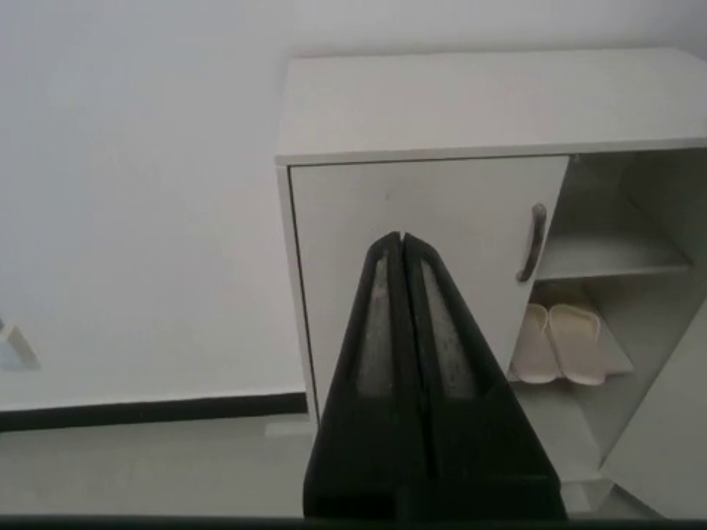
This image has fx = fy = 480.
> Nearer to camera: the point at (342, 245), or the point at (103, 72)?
The point at (342, 245).
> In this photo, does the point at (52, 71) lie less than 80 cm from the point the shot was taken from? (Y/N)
Y.
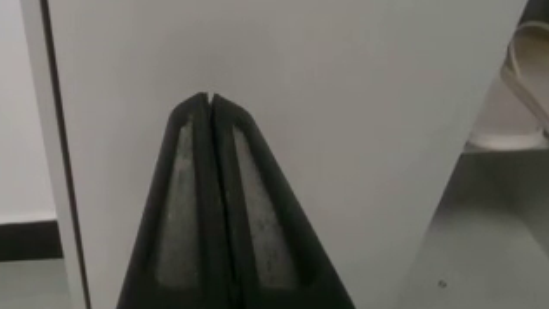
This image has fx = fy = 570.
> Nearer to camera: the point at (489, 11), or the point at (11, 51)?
The point at (489, 11).
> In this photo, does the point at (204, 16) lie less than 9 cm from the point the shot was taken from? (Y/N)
N.
